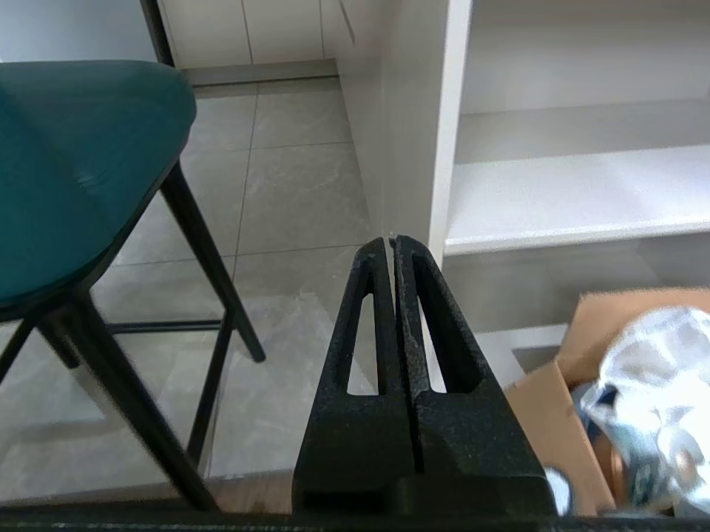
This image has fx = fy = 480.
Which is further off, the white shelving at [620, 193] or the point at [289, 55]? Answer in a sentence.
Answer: Between the white shelving at [620, 193] and the point at [289, 55], the object deeper in the scene is the point at [289, 55].
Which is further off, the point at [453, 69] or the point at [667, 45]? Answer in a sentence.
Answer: Between the point at [453, 69] and the point at [667, 45], the object deeper in the scene is the point at [667, 45].
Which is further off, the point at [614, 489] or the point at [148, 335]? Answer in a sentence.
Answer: Between the point at [614, 489] and the point at [148, 335], the object deeper in the scene is the point at [148, 335].
